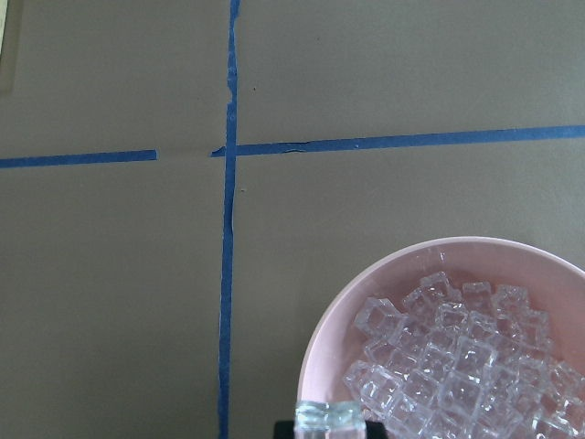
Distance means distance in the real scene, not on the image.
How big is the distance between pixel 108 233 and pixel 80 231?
0.093 feet

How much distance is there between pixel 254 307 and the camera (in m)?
0.36

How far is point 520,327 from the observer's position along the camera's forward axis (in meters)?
0.29

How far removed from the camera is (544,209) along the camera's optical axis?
0.34 m

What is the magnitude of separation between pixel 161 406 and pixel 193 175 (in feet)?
0.67

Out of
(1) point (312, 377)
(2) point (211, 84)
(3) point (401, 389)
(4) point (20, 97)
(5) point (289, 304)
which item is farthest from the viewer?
(4) point (20, 97)

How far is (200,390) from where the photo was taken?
0.36 m

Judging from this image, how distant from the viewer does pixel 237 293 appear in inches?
14.44

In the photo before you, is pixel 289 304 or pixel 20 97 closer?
pixel 289 304

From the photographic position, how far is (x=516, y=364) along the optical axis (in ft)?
0.93

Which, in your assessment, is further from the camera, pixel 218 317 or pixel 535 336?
pixel 218 317

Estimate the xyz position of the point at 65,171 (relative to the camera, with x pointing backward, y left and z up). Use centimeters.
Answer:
(-41.2, 22.3, 4.6)

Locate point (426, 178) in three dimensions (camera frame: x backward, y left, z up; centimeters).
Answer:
(-35.6, -11.2, 3.3)

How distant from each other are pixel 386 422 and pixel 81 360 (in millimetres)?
270

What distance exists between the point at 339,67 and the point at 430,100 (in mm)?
86

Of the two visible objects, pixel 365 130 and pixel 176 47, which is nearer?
pixel 365 130

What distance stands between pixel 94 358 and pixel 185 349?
0.09 meters

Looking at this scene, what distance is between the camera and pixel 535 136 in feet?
1.14

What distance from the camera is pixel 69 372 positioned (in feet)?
1.25

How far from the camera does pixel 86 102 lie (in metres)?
0.42

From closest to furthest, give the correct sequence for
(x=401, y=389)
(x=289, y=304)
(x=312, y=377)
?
(x=312, y=377)
(x=401, y=389)
(x=289, y=304)

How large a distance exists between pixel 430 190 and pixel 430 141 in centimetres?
4.3

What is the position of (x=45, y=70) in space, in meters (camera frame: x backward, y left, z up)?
(-0.434, 0.256, 0.152)
